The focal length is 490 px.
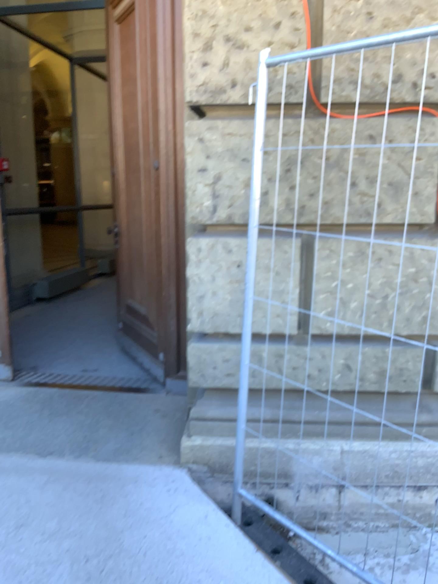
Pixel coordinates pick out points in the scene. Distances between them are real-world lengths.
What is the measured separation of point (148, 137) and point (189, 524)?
2274 mm

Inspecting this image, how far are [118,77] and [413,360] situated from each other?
2.88 m

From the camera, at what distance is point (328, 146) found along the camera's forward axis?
2.06 meters

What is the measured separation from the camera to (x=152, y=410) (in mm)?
2957

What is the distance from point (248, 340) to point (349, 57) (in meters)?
1.28

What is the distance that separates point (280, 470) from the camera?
2.40m

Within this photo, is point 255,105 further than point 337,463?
No

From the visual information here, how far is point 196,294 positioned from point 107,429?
1032mm

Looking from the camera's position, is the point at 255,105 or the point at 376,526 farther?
the point at 376,526

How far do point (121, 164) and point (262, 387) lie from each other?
2199 millimetres

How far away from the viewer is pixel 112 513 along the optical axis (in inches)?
82.0

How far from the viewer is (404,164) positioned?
2.12 metres

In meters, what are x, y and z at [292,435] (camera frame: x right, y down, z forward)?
(0.35, 0.71, 2.38)

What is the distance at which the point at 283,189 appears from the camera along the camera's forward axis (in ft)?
7.12

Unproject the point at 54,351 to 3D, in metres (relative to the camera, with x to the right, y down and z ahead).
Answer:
(-1.42, 0.52, 4.22)

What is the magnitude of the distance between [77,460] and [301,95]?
2013 millimetres

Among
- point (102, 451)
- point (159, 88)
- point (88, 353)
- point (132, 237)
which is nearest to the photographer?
point (102, 451)

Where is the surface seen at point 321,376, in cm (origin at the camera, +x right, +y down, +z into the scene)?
(48, 41, 234)

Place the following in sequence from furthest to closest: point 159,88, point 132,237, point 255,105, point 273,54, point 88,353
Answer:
point 88,353, point 132,237, point 159,88, point 273,54, point 255,105

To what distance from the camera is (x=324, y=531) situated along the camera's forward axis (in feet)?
7.53

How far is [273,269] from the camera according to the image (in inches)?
88.9

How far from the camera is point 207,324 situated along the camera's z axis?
2.31 metres

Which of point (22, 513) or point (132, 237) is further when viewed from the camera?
point (132, 237)
